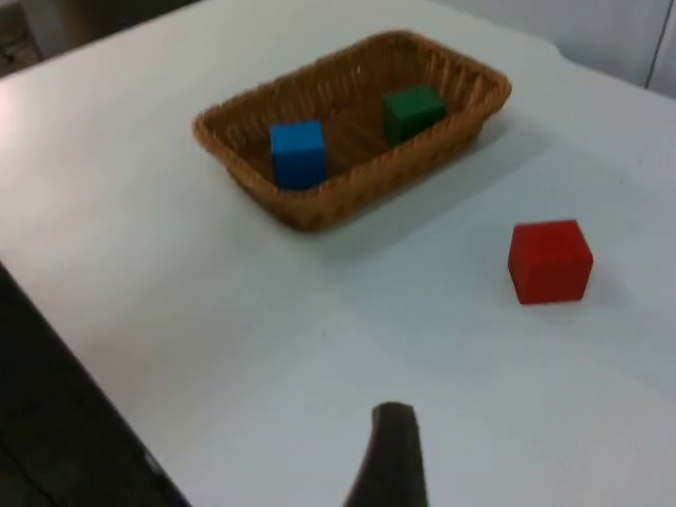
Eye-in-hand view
Which is the smaller object in reality, the red cube at pixel [550, 254] or the basket at pixel [339, 90]? Answer: red cube
Is the blue cube at pixel [299, 148] sitting left or right of the red cube at pixel [550, 254] in the photo? Answer: left
If the robot picked up the green cube at pixel [412, 110], which horizontal direction would it need to carry it to reach the blue cube at pixel [299, 148]? Answer: left
